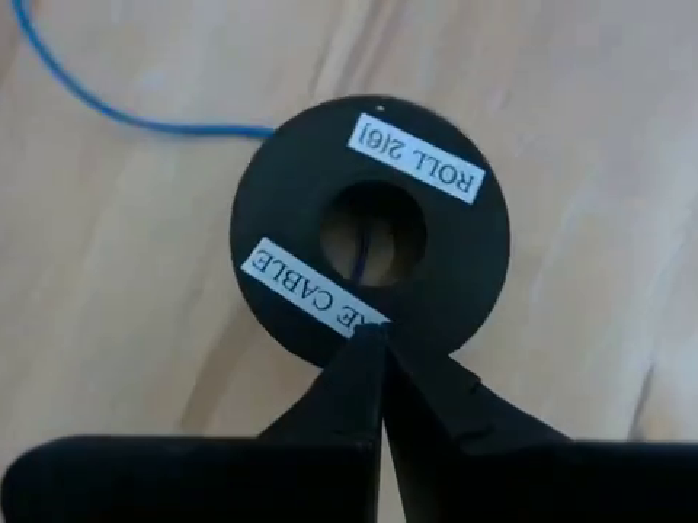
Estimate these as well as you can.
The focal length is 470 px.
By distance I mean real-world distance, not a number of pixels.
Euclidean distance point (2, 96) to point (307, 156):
0.10 m.
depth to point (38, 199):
0.14 m.
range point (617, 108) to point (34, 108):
0.20 m.
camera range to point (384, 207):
0.13 m.
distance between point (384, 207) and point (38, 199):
0.10 m.
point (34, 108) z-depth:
0.14 m.
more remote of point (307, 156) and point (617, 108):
Point (617, 108).
